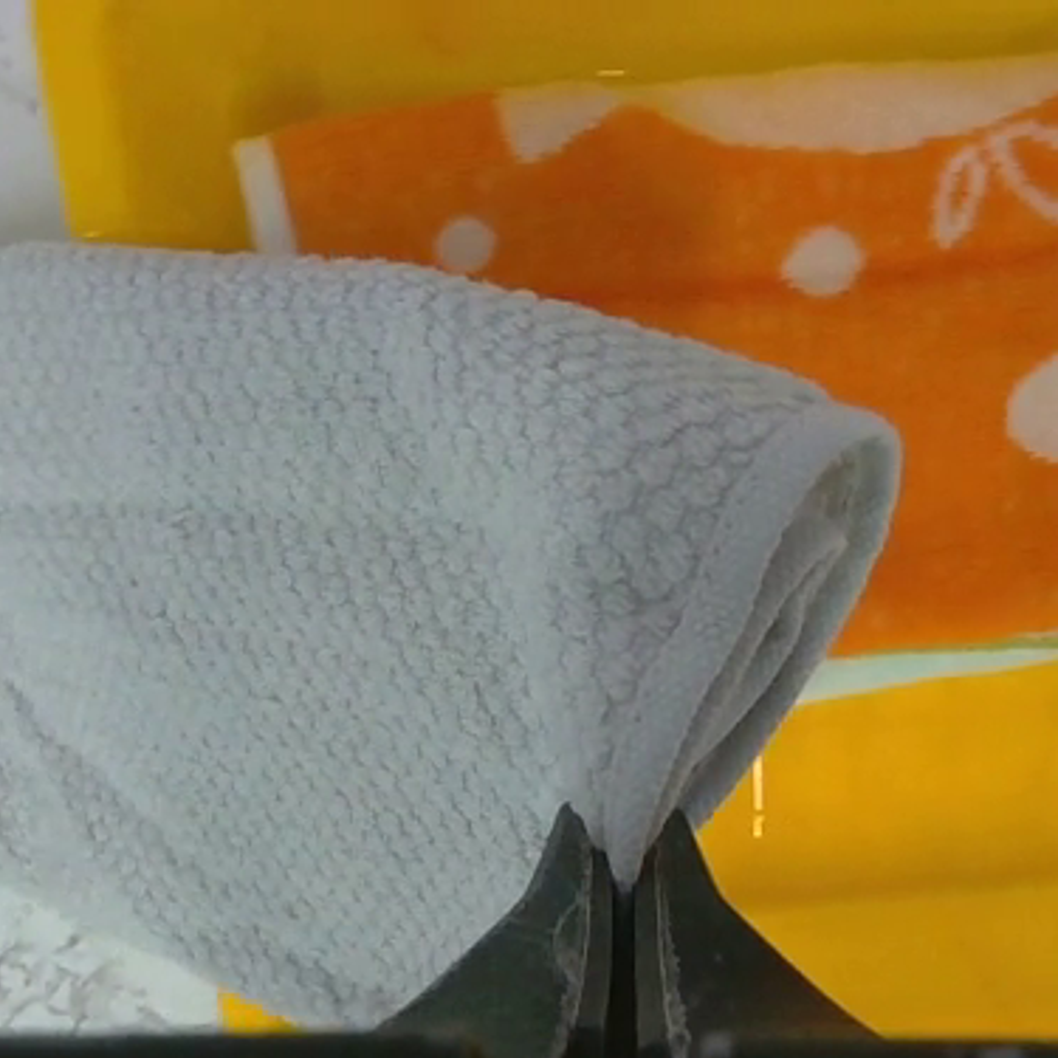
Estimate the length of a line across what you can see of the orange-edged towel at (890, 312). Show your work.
Physical size ~ 12.0 cm
Opposite edges: (874, 68), (913, 648)
Apparent size = sqrt((913 - 874)**2 + (648 - 68)**2) = 581 px
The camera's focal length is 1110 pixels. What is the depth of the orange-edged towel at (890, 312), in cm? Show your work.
Depth = focal length * physical size / apparent size = 1110 * 12.0 / 581 = 22.9 cm
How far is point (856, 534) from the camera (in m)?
0.14
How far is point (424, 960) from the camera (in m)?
0.18
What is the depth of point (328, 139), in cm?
20.4
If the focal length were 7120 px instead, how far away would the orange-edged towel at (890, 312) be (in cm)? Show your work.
Depth = focal length * physical size / apparent size = 7120 * 12.0 / 581 = 147.1 cm
